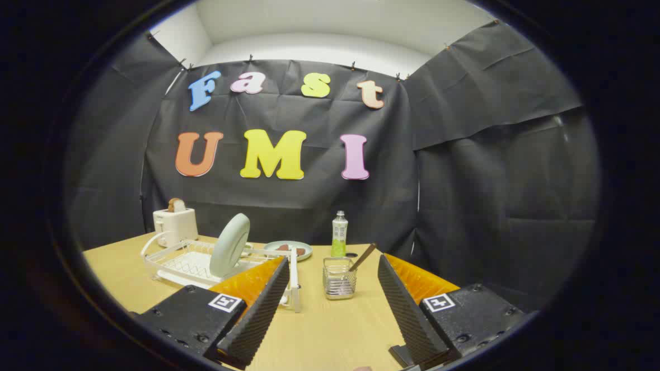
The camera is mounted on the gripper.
The pale green plate at 230,244 appears at a camera distance of 32.6 cm.
The picture puts the surface at 323,216 at a depth of 97.8 cm.
Between the green bottle at 339,233 and the surface at 386,283, the one lying at greater depth is the green bottle at 339,233.
